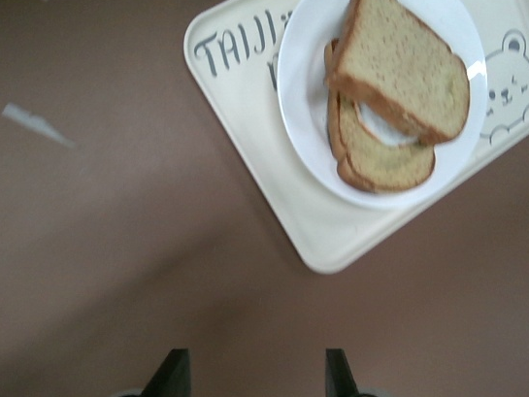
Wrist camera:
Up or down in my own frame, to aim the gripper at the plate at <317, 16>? up
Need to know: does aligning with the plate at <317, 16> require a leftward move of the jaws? nope
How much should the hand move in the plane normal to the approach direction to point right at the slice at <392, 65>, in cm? 10.4 cm right, then 18.2 cm up
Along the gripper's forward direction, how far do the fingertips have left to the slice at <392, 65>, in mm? approximately 166 mm
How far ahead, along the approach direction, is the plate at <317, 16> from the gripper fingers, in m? approximately 0.212 m
